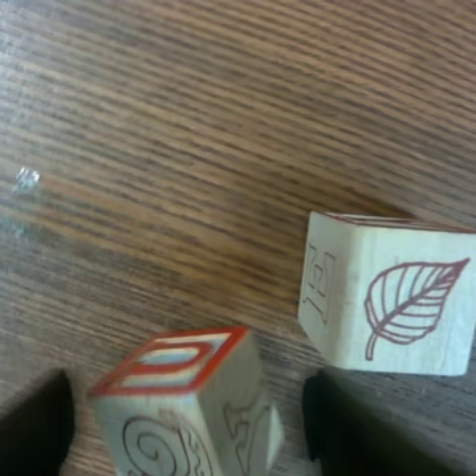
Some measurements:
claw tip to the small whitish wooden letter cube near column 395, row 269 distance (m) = 0.050
